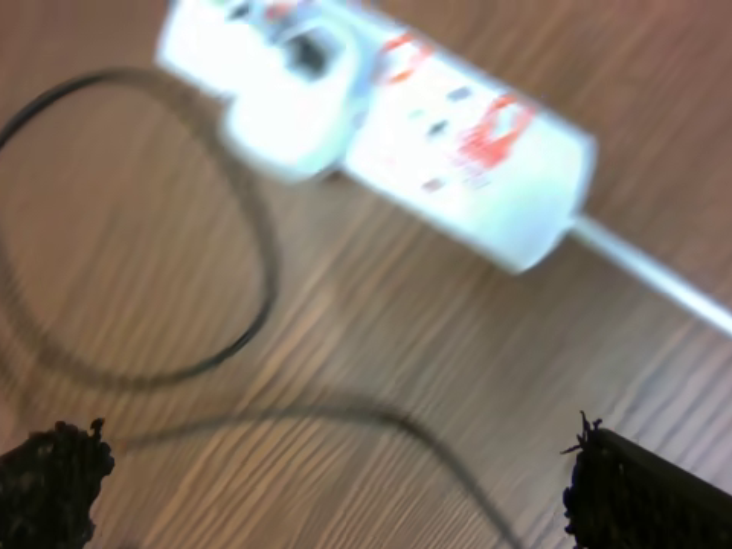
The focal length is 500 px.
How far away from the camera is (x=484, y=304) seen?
25.9 cm

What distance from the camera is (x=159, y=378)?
0.290 meters

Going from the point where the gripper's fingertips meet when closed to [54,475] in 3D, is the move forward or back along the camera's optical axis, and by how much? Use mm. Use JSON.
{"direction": "back", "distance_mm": 18}

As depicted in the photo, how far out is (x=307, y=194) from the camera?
260 millimetres

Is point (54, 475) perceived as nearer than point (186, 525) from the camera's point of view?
Yes

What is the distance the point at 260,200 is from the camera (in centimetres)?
26.3

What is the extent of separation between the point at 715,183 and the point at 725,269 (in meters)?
0.041

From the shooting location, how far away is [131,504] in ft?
1.005

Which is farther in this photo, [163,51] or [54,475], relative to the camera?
[163,51]

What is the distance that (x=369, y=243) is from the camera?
261 millimetres

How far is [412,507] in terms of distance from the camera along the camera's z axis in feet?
0.926

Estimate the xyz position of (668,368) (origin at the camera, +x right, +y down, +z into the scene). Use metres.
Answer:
(0.150, 0.047, 0.252)

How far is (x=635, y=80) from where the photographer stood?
0.234 metres

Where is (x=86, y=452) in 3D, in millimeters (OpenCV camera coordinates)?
(-51, 32, 87)

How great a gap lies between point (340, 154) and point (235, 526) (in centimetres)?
23.3

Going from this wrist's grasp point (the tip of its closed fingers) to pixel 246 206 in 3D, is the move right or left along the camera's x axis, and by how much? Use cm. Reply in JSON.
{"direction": "left", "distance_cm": 6.0}

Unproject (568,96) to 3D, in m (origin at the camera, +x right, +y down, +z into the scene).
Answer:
(0.096, -0.084, 0.238)

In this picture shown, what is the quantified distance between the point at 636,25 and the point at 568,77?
0.036 meters

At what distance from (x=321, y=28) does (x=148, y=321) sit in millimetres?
188

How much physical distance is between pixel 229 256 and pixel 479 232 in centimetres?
13.4

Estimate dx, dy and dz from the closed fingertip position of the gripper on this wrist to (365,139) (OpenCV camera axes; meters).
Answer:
(0.004, -0.096, 0.132)

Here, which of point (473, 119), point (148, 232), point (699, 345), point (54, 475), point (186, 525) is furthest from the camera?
point (186, 525)

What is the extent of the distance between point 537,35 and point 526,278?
0.116 m

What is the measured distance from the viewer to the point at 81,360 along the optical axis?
29.4 cm

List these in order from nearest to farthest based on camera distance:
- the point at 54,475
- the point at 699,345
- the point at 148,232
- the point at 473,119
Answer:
the point at 54,475 → the point at 473,119 → the point at 699,345 → the point at 148,232

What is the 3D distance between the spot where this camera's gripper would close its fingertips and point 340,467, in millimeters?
204

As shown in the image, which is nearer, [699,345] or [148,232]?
[699,345]
